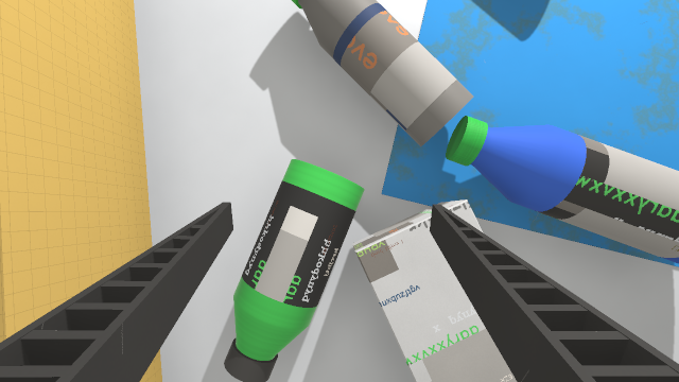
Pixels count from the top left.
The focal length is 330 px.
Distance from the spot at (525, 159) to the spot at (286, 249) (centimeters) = 14.8
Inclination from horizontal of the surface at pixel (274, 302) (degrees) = 4
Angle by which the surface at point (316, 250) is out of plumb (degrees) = 60
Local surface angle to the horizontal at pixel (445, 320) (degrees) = 0
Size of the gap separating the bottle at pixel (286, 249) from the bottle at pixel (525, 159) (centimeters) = 5.8
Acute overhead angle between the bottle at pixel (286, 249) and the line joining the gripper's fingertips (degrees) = 68
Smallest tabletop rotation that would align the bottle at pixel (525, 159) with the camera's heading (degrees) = 70
